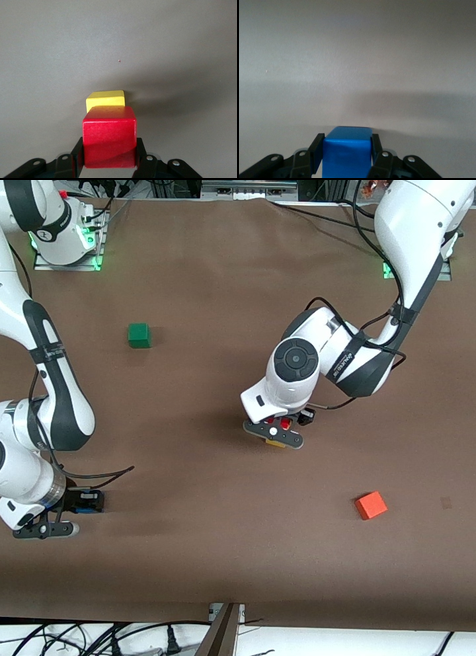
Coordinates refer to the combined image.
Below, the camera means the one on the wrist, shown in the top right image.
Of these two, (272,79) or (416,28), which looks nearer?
(416,28)

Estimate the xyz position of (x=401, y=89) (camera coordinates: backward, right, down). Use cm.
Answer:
(-17.9, 5.3, 0.0)

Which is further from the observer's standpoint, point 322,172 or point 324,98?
point 324,98

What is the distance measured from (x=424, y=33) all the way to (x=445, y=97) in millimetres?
82

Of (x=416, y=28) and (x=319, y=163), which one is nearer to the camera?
(x=319, y=163)

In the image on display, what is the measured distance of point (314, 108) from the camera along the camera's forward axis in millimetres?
192

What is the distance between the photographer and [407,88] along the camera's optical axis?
178 mm

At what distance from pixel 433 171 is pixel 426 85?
10.6 centimetres

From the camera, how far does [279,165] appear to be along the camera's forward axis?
0.103m

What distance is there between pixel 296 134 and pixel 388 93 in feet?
0.447

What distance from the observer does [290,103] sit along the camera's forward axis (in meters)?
0.196

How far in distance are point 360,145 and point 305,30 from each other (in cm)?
16.0

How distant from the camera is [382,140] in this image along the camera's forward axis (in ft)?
0.601

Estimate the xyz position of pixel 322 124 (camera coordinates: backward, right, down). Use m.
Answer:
(-0.192, -0.048, 0.047)

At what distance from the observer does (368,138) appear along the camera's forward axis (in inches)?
5.67

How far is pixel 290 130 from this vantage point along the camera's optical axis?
197 mm

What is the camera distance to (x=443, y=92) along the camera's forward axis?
0.173m
